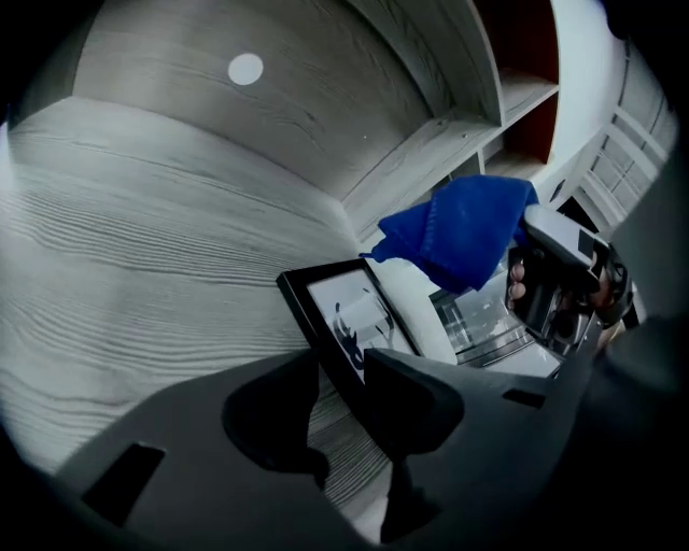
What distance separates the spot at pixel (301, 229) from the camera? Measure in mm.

199 millimeters

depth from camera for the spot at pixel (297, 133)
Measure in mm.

219 millimeters

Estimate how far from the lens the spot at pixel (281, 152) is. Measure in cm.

23.7 centimeters

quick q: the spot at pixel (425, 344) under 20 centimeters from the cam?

no

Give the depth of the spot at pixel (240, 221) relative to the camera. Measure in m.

0.134 meters

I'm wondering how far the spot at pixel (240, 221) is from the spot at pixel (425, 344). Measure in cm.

34.6 centimeters

